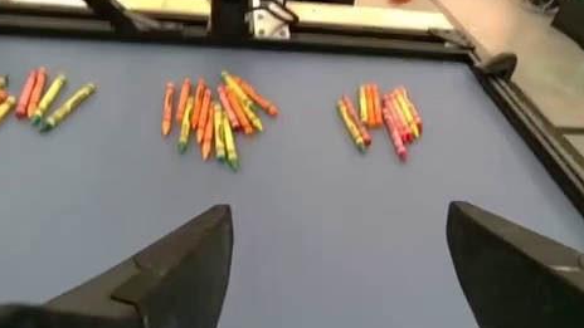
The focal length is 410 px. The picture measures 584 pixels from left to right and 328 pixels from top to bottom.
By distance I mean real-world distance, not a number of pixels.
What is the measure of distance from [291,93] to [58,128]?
264mm

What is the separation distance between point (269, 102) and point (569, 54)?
3.087m

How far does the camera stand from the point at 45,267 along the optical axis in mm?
311

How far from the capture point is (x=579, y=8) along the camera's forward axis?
290.6 cm

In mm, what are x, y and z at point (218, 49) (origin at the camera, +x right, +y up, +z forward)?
(-105, 164, 585)

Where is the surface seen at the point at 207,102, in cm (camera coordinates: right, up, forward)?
(-9.8, 7.1, 47.5)

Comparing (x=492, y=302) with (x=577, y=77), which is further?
(x=577, y=77)

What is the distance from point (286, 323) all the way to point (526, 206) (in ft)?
0.912

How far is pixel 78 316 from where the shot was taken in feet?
0.149

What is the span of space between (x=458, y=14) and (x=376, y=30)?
9.485ft

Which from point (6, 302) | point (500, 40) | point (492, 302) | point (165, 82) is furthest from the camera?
point (500, 40)

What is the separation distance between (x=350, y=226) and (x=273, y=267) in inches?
3.23

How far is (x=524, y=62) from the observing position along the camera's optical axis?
2.628 m

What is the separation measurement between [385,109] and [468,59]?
216 millimetres

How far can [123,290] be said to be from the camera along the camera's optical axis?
0.064 metres

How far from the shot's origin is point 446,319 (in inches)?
12.28

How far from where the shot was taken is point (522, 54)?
270.5cm

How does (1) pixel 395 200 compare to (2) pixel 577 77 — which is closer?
(1) pixel 395 200

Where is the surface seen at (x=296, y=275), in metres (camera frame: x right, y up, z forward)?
(0.004, -0.089, 0.328)

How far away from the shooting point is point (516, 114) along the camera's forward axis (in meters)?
0.515

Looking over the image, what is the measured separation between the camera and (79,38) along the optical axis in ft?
1.854

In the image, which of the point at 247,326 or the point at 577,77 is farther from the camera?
the point at 577,77

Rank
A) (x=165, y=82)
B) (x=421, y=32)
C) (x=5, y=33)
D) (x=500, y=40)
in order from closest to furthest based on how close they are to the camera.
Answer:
(x=165, y=82), (x=5, y=33), (x=421, y=32), (x=500, y=40)
